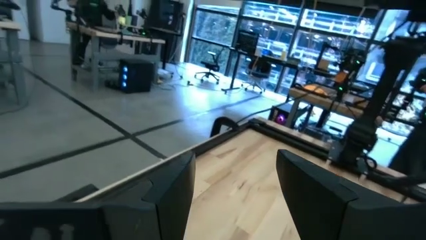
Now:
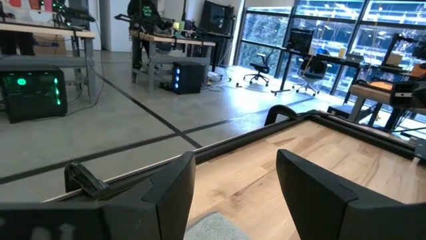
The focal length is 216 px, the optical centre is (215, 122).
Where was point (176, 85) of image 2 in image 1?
[124, 84]
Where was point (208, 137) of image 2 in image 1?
[160, 138]
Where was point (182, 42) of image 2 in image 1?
[129, 38]
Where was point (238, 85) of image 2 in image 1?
[189, 83]
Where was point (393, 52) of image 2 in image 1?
[323, 57]
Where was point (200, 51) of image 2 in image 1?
[149, 47]
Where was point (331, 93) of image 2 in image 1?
[275, 90]
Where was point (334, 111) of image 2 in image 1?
[277, 110]
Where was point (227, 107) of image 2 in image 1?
[178, 106]
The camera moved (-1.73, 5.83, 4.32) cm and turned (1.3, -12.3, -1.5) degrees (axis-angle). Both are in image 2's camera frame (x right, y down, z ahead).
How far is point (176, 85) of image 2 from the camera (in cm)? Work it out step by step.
Same point in image 1: (124, 84)
Lens distortion: small
With the camera's turn undone = (124, 84) rotated by (-1.3, 12.3, 1.5) degrees = (176, 90)
Parallax in y = 90 - 85 = 5 px, too small to triangulate
Depth by eye ~ 340.5 cm
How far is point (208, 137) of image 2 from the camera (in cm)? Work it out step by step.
Same point in image 1: (160, 138)
Lens distortion: small
With the camera's turn undone = (160, 138) rotated by (-1.3, 12.3, 1.5) degrees = (207, 142)
Parallax in y = 142 - 137 = 5 px, too small to triangulate
Depth by eye ~ 228.1 cm
